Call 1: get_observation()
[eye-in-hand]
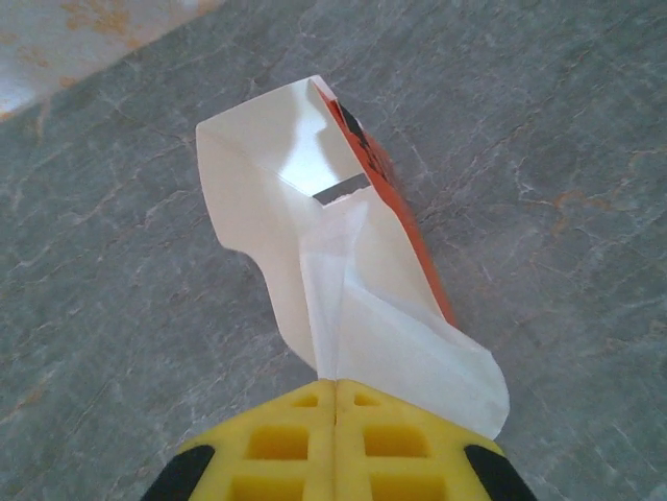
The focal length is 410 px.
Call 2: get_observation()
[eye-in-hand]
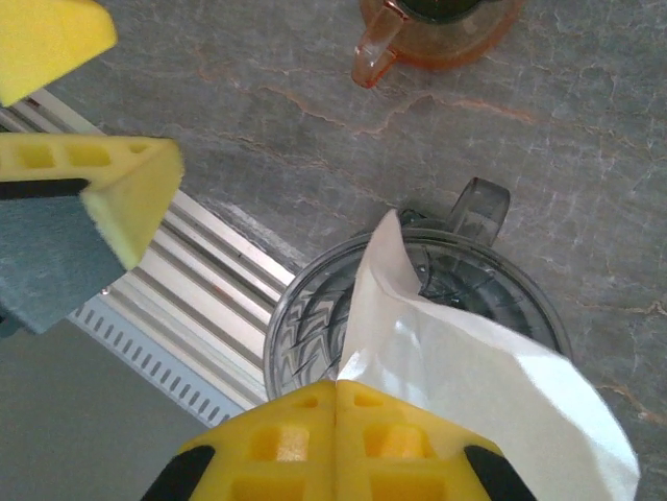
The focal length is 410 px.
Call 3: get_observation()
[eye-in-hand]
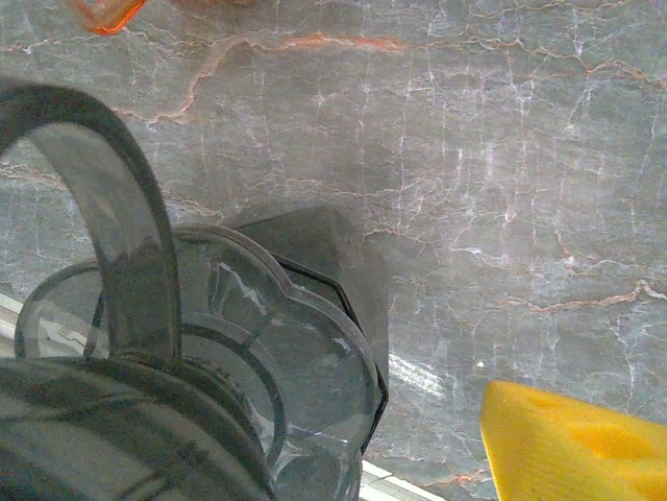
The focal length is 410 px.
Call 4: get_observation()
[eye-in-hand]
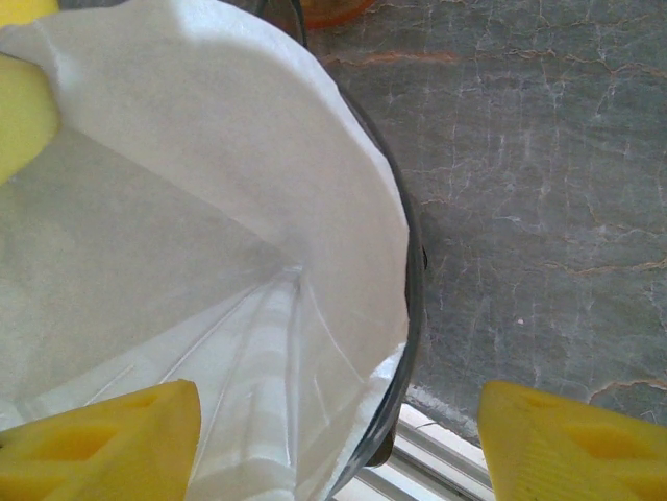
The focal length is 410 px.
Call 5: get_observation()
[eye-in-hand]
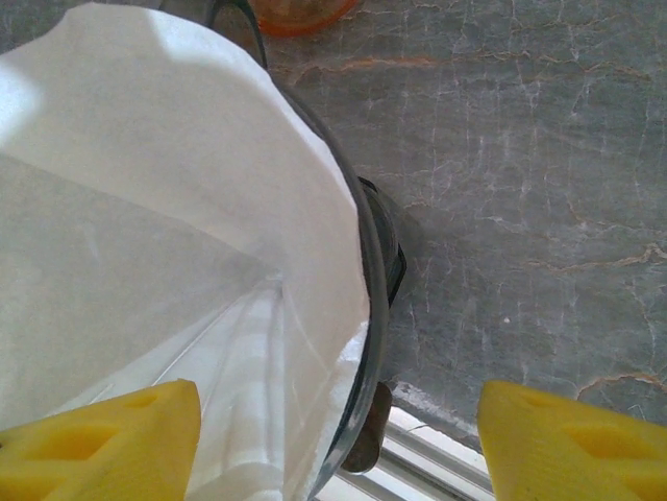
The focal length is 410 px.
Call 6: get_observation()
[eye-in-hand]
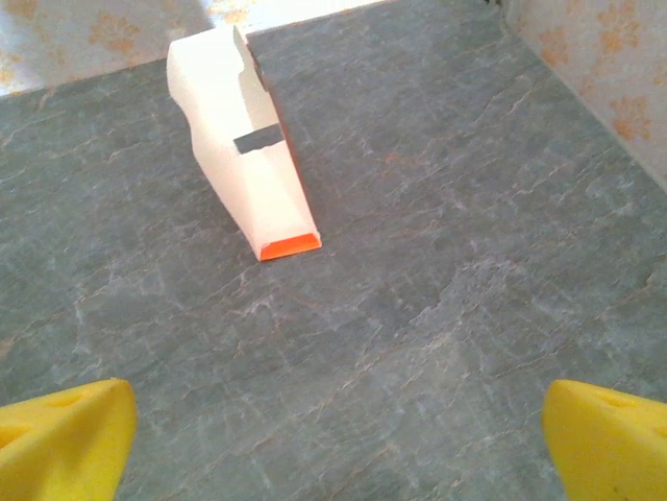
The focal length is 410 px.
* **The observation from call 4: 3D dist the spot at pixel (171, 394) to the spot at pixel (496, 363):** 7.7 inches
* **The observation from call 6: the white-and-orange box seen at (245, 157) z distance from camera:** 11.1 inches
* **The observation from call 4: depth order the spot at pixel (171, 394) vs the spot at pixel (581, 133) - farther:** The spot at pixel (581, 133)
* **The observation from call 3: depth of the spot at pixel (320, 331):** 3.6 inches
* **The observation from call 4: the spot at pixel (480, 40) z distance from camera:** 9.0 inches
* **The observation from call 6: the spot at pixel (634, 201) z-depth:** 13.4 inches
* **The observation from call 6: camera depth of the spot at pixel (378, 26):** 19.9 inches
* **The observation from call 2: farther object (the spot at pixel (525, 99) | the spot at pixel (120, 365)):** The spot at pixel (120, 365)
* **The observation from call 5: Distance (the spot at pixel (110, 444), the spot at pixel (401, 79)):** 9.0 inches
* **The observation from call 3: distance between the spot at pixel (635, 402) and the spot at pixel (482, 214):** 4.7 inches
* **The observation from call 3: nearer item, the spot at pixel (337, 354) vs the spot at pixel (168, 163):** The spot at pixel (337, 354)
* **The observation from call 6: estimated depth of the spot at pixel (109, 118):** 17.9 inches
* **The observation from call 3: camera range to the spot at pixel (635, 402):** 7.7 inches
